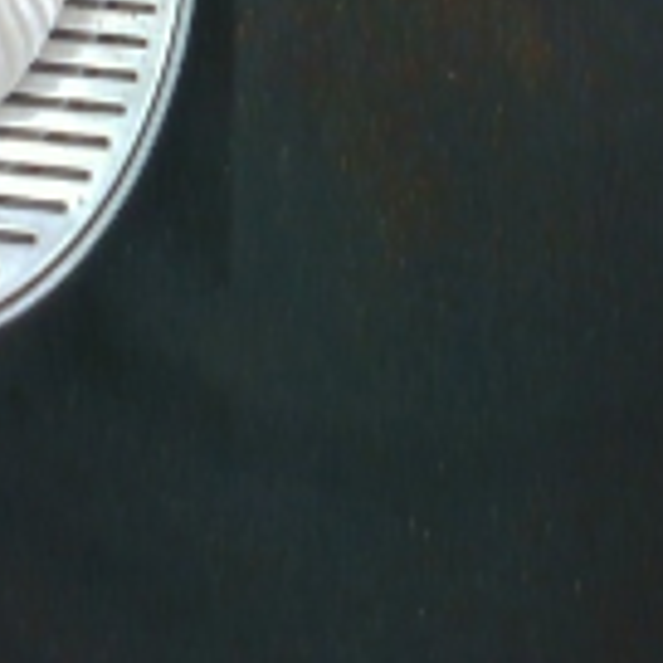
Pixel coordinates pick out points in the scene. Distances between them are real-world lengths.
Q: Now find how far point <251, 95> is from point <324, 119>. No need to be exact.
A: 0.02 m
Q: What is the depth value of point <17, 31>? No need to be exact.
A: 0.27 m
Q: Point <26, 85> is how far from the camera? No need to be exact.
A: 0.29 m
Q: what's the real distance point <187, 358> to point <173, 304>
No need to be exact.
A: 0.01 m
Q: What's the distance from my viewpoint to point <324, 119>? No need to be exact.
A: 0.32 m
Q: what depth is point <187, 358> at
No need to be exact.
A: 0.32 m
